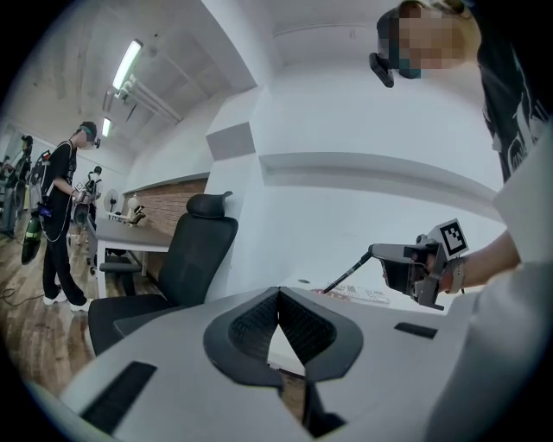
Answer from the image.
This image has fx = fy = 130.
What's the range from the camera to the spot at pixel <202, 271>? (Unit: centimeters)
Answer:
Roughly 53.1 cm.
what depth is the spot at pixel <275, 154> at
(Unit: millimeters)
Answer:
Roughly 779 mm.
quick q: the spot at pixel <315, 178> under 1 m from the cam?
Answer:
Yes.
